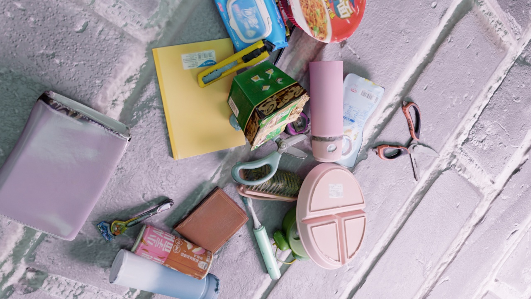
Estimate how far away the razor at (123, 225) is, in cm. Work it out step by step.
Opposite edges: (102, 235), (169, 198)
Physical span parallel to the image plane: about 14.4 cm
Span in the image = sqrt((169 - 102)^2 + (235 - 198)^2) = 77 px
Focal length: about 380 px
Distance from the camera = focal length * physical span / span in the image = 380 * 14.4 / 77 = 71.1 cm
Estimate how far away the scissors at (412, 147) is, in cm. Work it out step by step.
Opposite edges: (416, 104), (380, 158)
Physical span parallel to the image plane: about 15.8 cm
Span in the image = sqrt((416 - 380)^2 + (158 - 104)^2) = 65 px
Distance from the camera = focal length * physical span / span in the image = 380 * 15.8 / 65 = 92.4 cm
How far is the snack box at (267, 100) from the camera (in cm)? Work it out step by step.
Opposite edges: (231, 123), (291, 77)
Physical span parallel to the image plane: about 13.5 cm
Span in the image = sqrt((291 - 231)^2 + (123 - 77)^2) = 76 px
Distance from the camera = focal length * physical span / span in the image = 380 * 13.5 / 76 = 67.5 cm
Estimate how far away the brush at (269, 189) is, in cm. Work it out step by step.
Opposite edges: (240, 173), (301, 185)
Physical span parallel to the image plane: about 12.9 cm
Span in the image = sqrt((301 - 240)^2 + (185 - 173)^2) = 62 px
Distance from the camera = focal length * physical span / span in the image = 380 * 12.9 / 62 = 79.1 cm
